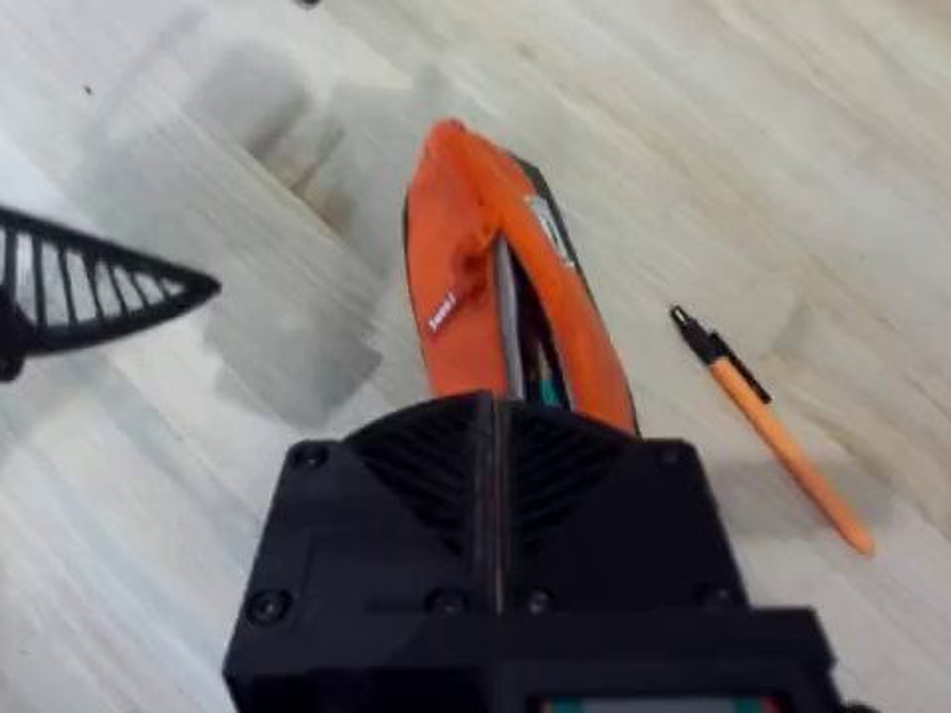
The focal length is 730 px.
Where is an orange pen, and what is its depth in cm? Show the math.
Position in the image: (734, 377)
Opposite edges: (678, 307), (870, 551)
Size in the image = sqrt((870 - 678)^2 + (551 - 307)^2) = 310 px
True size ≈ 14.6 cm
Depth = focal length * true size / size in the image = 730 * 14.6 / 310 = 34.4 cm
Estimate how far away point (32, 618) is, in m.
0.386
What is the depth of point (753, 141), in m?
0.380
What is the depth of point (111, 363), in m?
0.403
